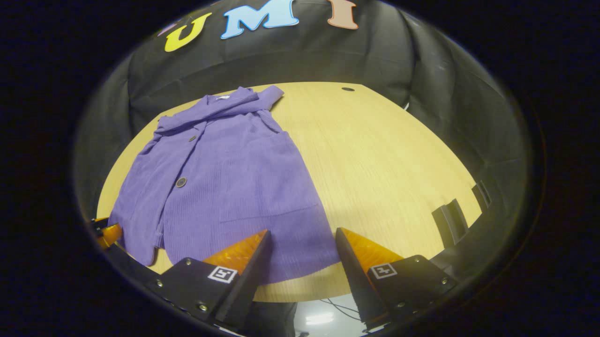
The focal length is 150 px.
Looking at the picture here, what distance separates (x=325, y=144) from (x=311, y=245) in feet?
0.579

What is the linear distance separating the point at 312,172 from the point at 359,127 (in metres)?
0.170

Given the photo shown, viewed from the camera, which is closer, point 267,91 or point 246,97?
point 246,97

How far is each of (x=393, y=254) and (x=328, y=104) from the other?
0.398 meters

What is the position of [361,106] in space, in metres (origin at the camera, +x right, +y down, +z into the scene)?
(0.173, -0.215, 0.368)

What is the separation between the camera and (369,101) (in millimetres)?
399

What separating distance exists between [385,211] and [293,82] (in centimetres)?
67.0

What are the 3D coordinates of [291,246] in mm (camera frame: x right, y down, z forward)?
(-9, 84, 132)

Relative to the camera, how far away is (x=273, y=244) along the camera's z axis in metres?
0.134

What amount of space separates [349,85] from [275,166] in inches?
23.78

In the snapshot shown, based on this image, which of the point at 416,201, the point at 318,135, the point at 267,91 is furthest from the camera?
the point at 267,91

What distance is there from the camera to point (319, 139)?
25.5 cm

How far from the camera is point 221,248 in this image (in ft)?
0.413

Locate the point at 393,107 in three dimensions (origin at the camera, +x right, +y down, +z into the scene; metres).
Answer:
(0.306, -0.241, 0.382)

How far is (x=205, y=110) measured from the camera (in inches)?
11.80

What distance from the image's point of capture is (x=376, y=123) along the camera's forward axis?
0.299 m

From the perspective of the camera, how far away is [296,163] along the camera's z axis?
0.674 ft

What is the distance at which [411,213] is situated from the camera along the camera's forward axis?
0.149 metres

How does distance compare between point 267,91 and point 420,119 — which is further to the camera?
point 420,119

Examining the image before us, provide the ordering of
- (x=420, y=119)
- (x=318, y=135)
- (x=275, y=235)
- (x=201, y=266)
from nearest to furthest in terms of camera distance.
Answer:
(x=201, y=266) < (x=275, y=235) < (x=318, y=135) < (x=420, y=119)

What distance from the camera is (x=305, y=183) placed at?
18.6 cm

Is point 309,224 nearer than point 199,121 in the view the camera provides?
Yes

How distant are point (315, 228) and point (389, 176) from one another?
138mm
